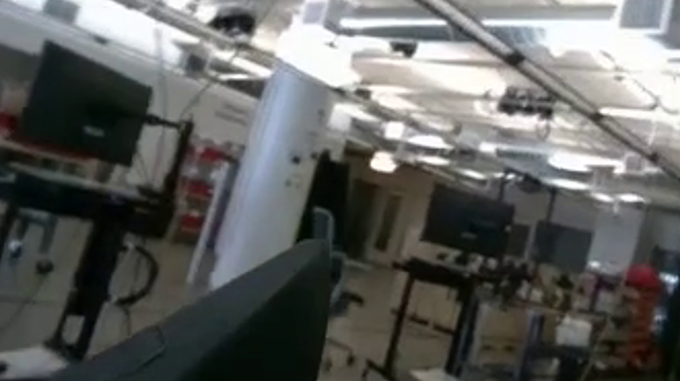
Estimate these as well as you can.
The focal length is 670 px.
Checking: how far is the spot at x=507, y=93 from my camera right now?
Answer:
That's 429 cm.
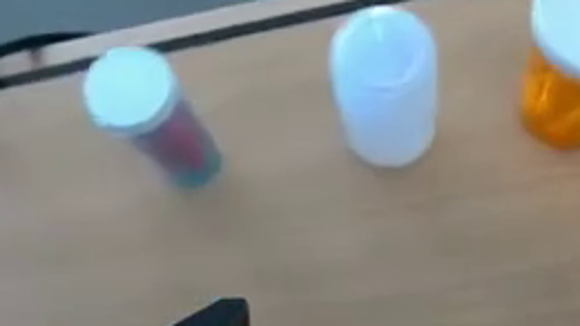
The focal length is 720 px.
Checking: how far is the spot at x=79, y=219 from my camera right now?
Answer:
That's 28 cm.
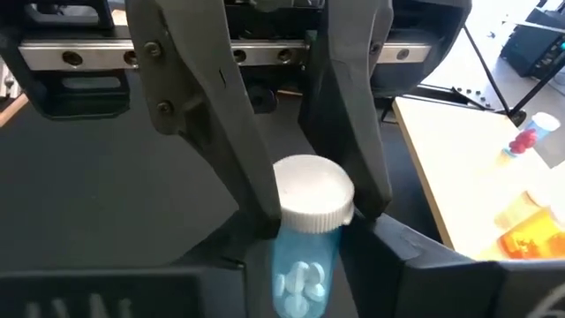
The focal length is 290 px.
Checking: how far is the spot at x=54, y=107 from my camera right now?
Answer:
That's 12 cm.
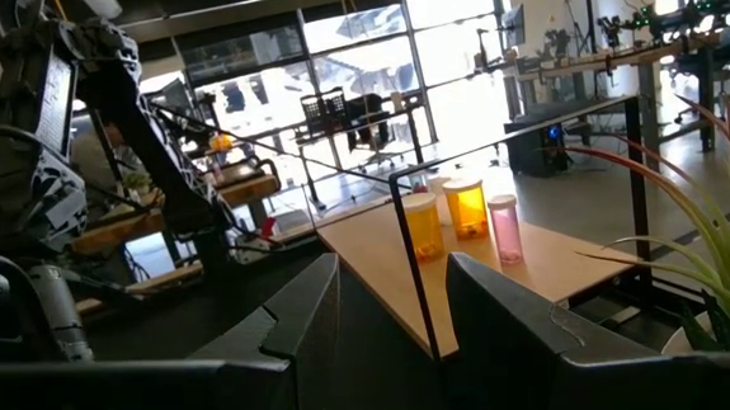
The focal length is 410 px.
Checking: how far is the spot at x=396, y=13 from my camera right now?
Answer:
That's 440 cm.
